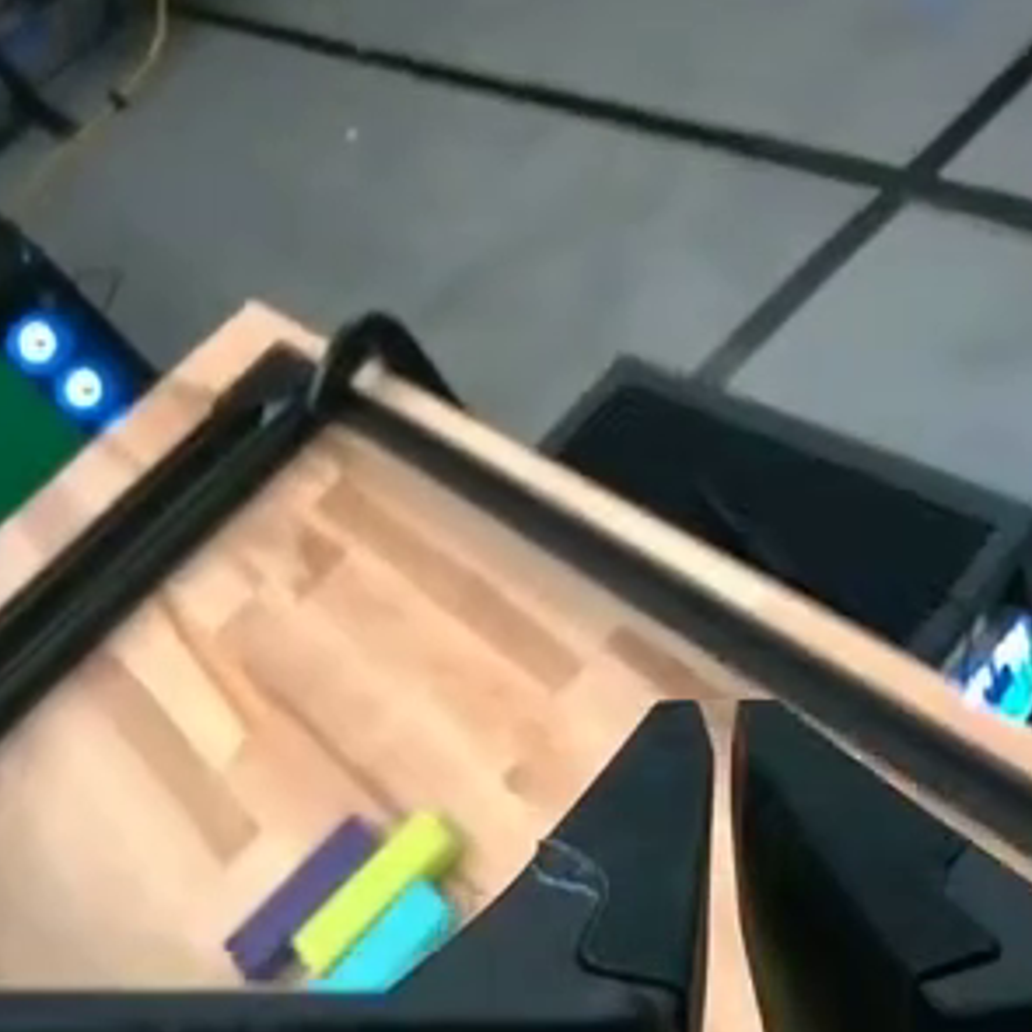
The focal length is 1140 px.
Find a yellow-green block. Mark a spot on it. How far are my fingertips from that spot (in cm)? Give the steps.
Where the fingertips would meet: at (741, 757), depth ≈ 10.9 cm
Yellow-green block: at (414, 855), depth ≈ 46.7 cm
Forward = object depth - fingertip depth = 46.7 - 10.9 = 35.8 cm
Right of the fingertips ≈ -9.9 cm
Down from the fingertips ≈ 10.1 cm
Straight-line distance = sqrt(forward^2 + right^2 + down^2) = sqrt(35.8^2 + (-9.9)^2 + 10.1^2) = 38.5 cm
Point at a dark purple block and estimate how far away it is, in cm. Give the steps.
Location: (260, 946)
Opposite edges: (241, 968), (369, 829)
Apparent span = sqrt((369 - 241)^2 + (968 - 829)^2) = 189 px
Physical span ≈ 7.5 cm
Distance from the camera = focal length * physical span / apparent span = 1140 * 7.5 / 189 = 45.2 cm
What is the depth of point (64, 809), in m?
0.58
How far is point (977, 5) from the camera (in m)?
2.24
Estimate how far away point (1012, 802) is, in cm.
38.5
